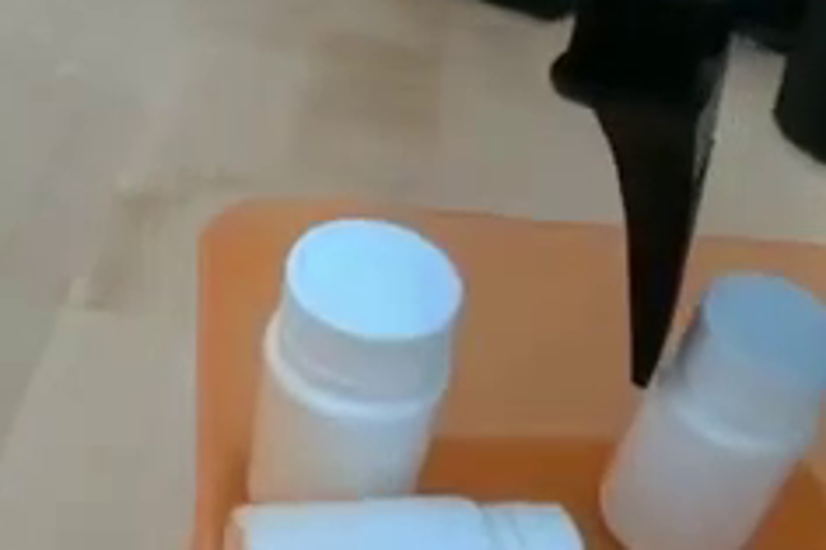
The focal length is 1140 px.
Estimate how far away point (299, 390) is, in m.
0.218
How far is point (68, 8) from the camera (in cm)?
38.3
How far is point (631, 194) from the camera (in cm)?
22.5
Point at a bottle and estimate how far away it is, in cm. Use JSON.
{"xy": [358, 345], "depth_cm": 21.4}
